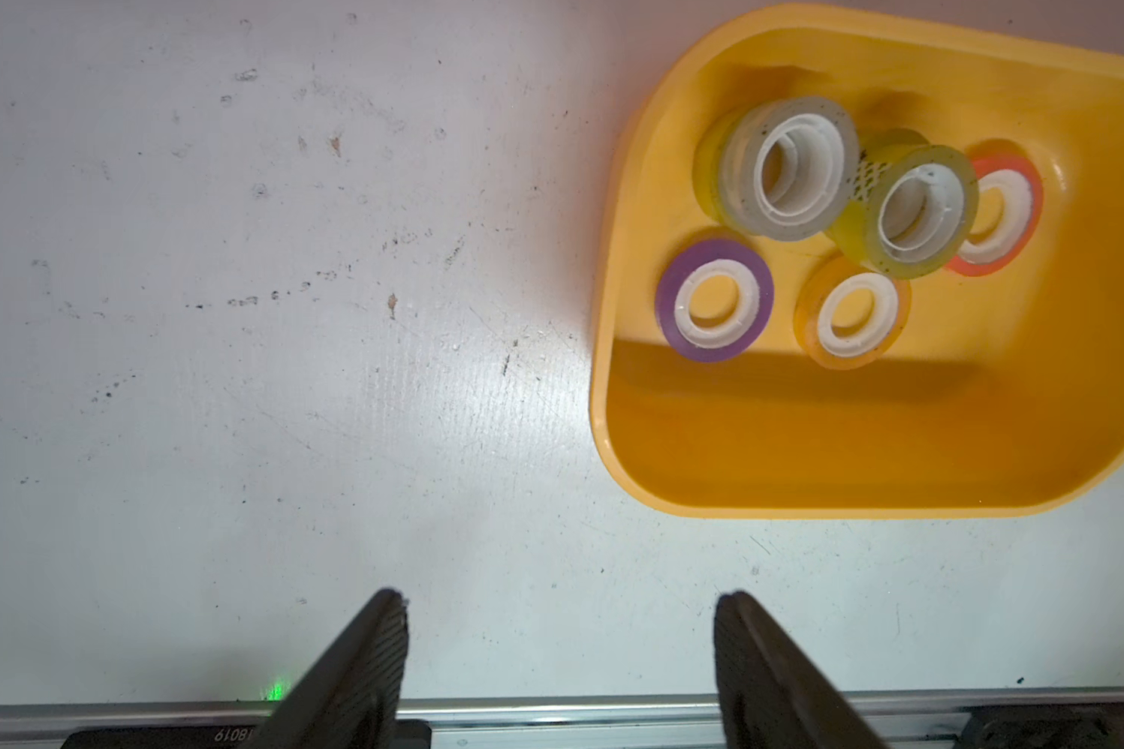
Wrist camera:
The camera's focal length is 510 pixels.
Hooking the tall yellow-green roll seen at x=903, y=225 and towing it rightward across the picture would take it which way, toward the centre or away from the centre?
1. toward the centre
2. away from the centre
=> 2
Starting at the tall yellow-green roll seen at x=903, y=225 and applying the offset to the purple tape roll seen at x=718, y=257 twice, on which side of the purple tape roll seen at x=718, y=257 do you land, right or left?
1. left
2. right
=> 1
